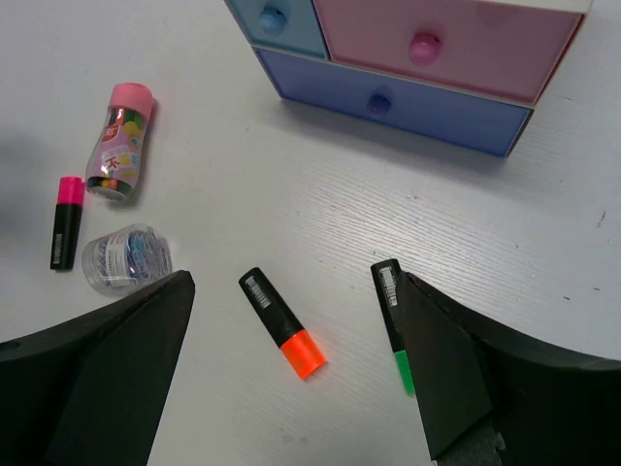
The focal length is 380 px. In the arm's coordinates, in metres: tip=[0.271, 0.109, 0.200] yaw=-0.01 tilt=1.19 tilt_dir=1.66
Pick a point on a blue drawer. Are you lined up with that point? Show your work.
Blue drawer: at (277, 21)
Going straight down, the gripper lands at: (359, 320)
Gap right in the image: about -0.035 m
Gap up in the image: about 0.200 m
Image right, in the arm's axes = (cos(yaw), sin(yaw)) = (cos(-0.01), sin(-0.01)) = (1.000, -0.010)
Image up, in the arm's axes = (-sin(yaw), cos(yaw)) = (0.010, 1.000)
Move = gap right * image right + gap up * image up = -0.035 * (1.000, -0.010) + 0.200 * (0.010, 1.000) = (-0.033, 0.200) m
Goal = tip + move = (0.271, 0.109) + (-0.033, 0.200) = (0.238, 0.309) m
Distance to move = sqrt((-0.033)^2 + 0.200^2) = 0.203 m
Lined up (within 0.02 m)? 0.203 >= 0.02, so no
